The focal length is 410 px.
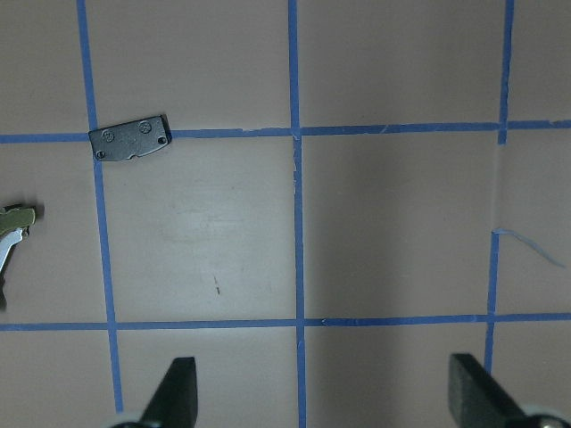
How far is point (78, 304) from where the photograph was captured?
1.729 feet

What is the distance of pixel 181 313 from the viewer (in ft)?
1.732

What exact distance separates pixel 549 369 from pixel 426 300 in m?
0.191

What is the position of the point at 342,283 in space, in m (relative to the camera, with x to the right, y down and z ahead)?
(0.068, 0.086, 0.520)

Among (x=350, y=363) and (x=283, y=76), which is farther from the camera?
(x=350, y=363)

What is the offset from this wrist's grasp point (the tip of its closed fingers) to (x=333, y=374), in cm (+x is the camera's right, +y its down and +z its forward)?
(4.7, 14.9, 37.9)

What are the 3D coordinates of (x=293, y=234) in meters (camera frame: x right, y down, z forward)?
(0.007, 0.023, 0.510)

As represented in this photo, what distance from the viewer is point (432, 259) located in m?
0.513

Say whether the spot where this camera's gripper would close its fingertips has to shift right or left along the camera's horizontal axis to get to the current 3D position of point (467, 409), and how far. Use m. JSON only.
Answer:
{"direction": "right", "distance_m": 0.044}

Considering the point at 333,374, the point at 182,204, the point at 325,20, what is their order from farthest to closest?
the point at 333,374, the point at 182,204, the point at 325,20

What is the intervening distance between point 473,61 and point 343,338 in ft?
1.208

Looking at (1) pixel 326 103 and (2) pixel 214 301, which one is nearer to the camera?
(1) pixel 326 103

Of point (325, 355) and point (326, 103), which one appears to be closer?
point (326, 103)

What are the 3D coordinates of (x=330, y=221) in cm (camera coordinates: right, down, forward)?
(5.2, 0.7, 50.7)

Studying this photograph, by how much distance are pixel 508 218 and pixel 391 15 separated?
0.915 ft

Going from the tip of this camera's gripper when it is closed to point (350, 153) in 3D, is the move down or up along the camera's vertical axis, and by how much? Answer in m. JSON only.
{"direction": "up", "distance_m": 0.131}

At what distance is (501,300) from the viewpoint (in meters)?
0.521

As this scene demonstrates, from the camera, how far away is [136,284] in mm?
522

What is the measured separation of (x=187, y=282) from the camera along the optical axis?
0.521 m

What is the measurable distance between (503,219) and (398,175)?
141mm

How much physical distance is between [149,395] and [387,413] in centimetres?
31.6

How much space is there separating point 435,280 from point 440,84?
23.7 centimetres

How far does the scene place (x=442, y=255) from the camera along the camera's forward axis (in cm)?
51.2

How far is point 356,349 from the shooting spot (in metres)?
0.534

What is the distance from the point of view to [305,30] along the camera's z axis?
0.470m

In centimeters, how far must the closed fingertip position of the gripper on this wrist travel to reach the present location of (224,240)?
36.4

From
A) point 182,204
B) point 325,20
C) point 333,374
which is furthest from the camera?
point 333,374
